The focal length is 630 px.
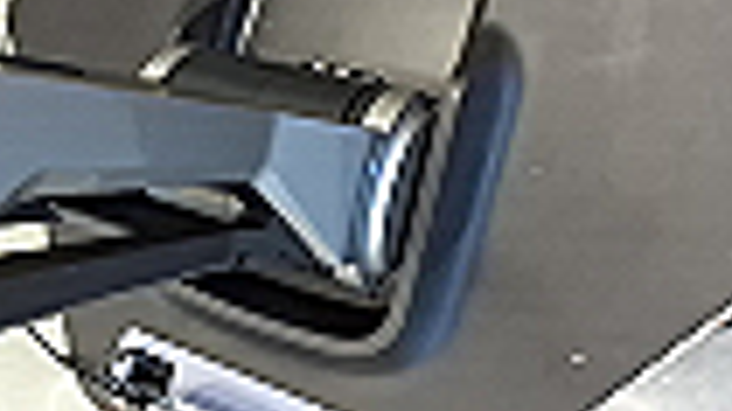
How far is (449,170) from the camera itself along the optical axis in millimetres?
368

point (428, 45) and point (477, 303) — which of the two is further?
point (428, 45)

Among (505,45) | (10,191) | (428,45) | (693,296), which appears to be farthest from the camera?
(428,45)

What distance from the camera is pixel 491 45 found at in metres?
0.388

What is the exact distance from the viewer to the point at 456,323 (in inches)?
15.15

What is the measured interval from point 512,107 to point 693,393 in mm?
431

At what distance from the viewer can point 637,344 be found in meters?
0.357

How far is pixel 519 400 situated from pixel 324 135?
20.0 cm

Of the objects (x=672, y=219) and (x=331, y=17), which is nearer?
(x=672, y=219)

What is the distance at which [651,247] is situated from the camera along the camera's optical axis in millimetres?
358

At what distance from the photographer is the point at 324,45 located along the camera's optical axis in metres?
0.470

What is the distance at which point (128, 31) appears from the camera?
1.638 feet

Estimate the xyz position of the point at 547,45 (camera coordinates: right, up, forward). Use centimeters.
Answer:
(10.8, 9.6, 38.1)

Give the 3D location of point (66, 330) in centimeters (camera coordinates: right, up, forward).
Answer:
(-25.0, -10.5, 51.6)

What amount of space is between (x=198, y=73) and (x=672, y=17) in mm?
277

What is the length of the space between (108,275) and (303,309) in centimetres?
22.4

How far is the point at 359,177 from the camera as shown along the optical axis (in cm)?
33.1

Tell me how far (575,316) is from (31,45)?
48.8cm

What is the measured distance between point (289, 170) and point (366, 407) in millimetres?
196

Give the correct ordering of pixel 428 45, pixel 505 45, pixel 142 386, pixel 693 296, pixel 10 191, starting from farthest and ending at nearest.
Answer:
pixel 142 386 > pixel 428 45 > pixel 505 45 > pixel 693 296 > pixel 10 191

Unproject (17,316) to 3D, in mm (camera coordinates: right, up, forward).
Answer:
(-107, -35, 191)

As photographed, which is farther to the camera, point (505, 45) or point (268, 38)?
point (268, 38)

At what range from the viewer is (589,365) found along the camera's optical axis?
36.3 cm
